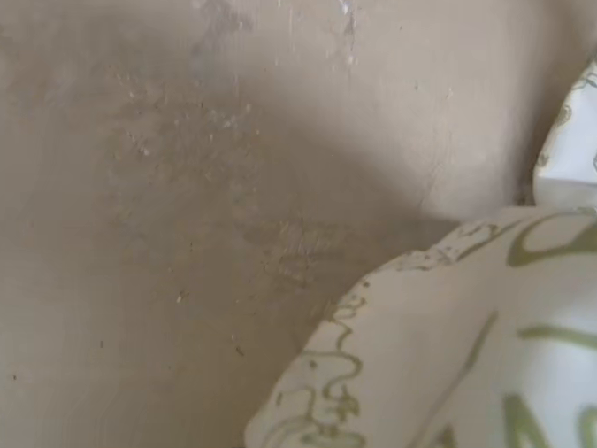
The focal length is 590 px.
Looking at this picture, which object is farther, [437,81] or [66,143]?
[437,81]

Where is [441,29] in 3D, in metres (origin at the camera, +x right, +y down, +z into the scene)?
(0.094, -0.123, 0.392)

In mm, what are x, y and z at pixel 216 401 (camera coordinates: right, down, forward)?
(-40, 77, 291)

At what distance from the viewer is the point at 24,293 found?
0.270 metres

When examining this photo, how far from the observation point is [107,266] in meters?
0.285

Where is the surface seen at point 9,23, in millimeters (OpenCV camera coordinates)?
(-152, -99, 292)

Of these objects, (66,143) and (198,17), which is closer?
(66,143)

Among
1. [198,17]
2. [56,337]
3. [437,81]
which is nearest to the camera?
[56,337]

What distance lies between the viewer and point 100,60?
30.6cm

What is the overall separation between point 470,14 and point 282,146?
17.4cm

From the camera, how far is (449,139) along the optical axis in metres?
0.372

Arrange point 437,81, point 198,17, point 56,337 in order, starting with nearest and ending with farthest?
1. point 56,337
2. point 198,17
3. point 437,81

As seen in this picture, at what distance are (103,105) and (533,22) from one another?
304 mm

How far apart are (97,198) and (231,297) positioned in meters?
0.081

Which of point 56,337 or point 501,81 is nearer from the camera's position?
point 56,337

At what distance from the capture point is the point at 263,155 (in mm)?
327

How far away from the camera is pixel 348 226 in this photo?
13.18 inches

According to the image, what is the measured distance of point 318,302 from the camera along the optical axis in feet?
1.046

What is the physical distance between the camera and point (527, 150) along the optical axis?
1.283 feet

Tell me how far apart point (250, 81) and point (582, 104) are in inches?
7.81

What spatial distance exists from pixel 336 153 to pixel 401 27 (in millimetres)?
101

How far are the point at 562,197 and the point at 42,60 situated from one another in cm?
30.6

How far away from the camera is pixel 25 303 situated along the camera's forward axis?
10.60 inches
